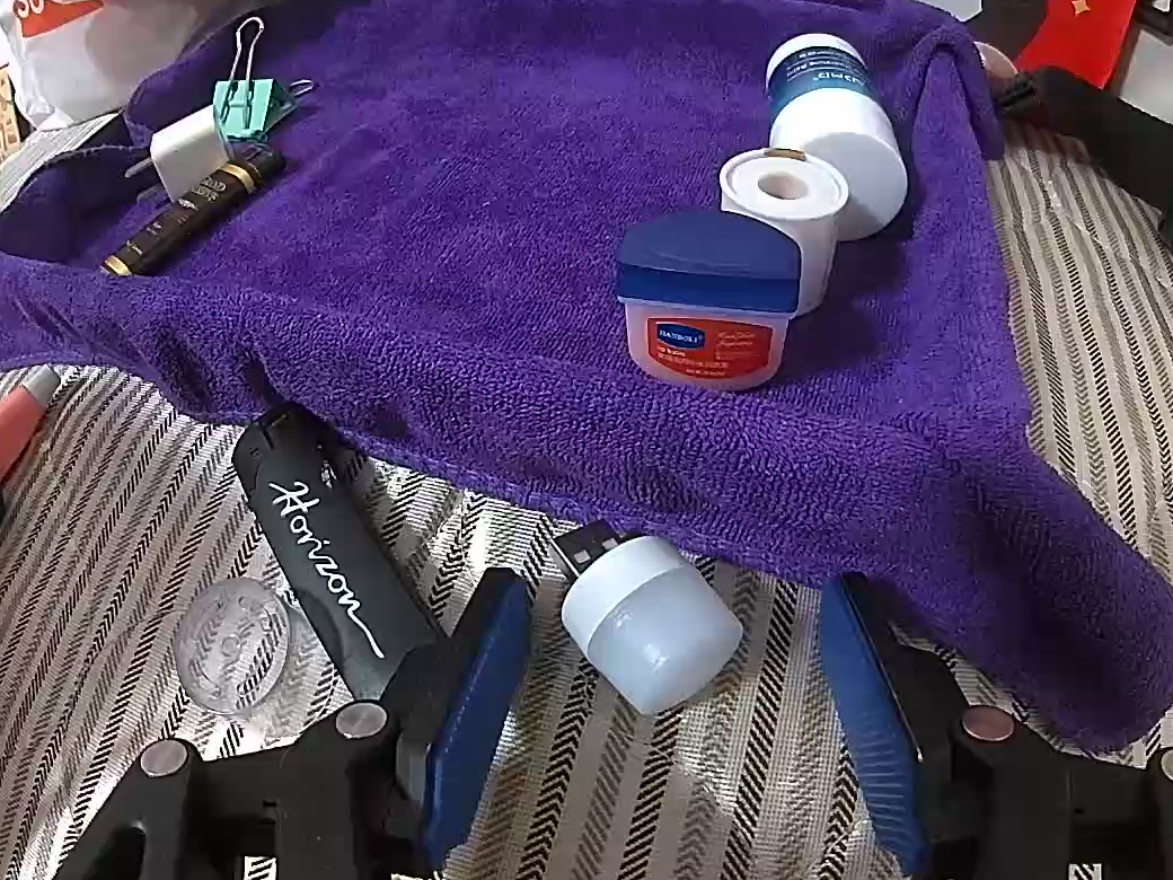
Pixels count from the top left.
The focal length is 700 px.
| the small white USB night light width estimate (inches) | 0.9 |
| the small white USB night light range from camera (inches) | 4.1 |
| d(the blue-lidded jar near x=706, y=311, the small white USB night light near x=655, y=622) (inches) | 2.3 |
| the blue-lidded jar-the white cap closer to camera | blue-lidded jar |
